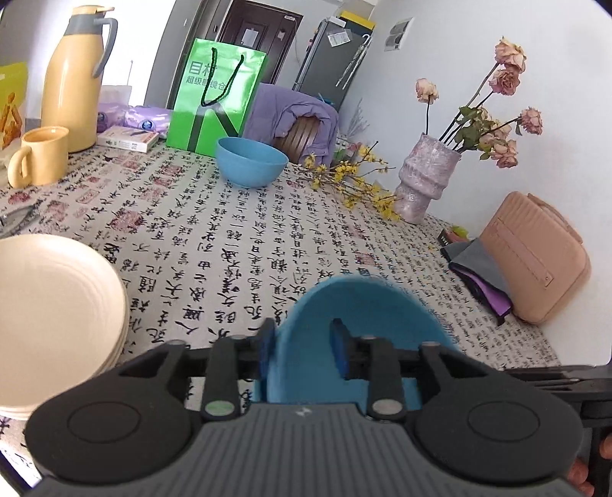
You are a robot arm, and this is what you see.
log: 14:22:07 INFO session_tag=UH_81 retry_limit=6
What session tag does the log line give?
UH_81
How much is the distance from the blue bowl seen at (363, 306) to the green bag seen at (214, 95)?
Approximately 22.7 inches.
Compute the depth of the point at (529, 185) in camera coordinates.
Approximately 26.7 inches.
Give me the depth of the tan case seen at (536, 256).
Approximately 20.1 inches.
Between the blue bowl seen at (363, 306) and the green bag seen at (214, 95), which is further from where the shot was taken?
The green bag.
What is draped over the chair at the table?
A purple garment or cloth
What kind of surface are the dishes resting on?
They are on a table covered with a patterned tablecloth.
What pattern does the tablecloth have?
It has a floral print with dark sprigs and reddish flowers on a light background.
